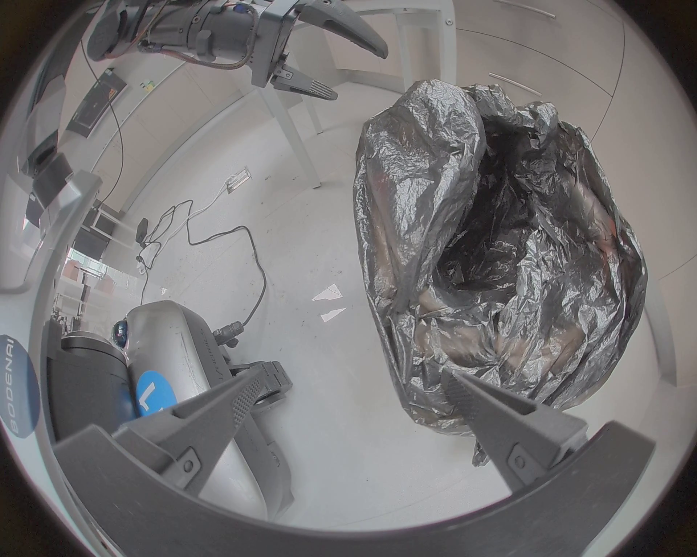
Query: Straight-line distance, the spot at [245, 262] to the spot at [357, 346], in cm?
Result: ~37.9 centimetres.
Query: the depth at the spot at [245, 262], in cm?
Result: ~48.8 centimetres.
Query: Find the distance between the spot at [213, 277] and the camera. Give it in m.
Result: ~0.508 metres.
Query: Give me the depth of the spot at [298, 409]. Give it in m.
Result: ~0.328 metres.
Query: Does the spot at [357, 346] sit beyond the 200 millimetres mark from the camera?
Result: Yes.
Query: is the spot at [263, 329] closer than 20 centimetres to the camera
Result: No.
